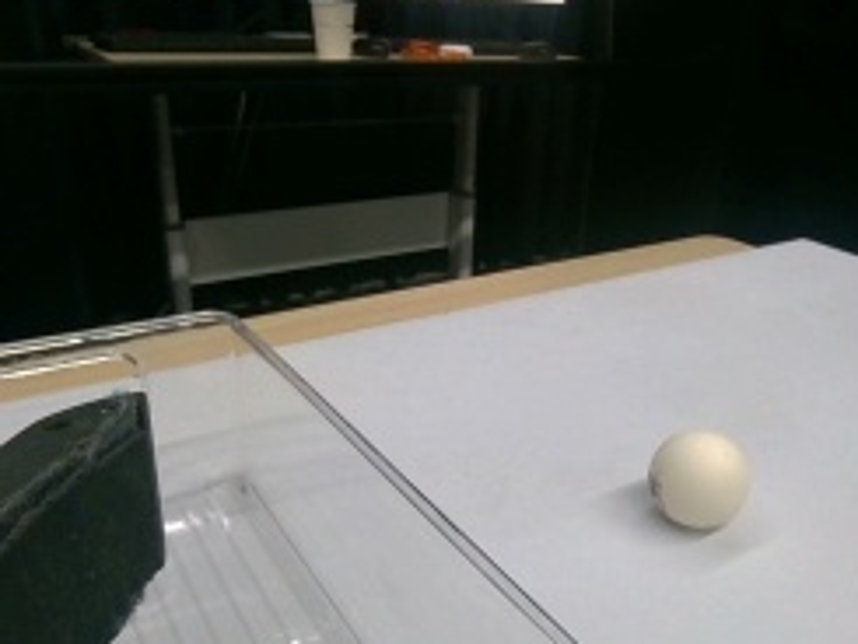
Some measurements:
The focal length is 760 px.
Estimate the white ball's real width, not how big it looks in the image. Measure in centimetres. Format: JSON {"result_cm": 3.8}
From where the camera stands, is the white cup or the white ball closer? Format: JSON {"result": "white ball"}
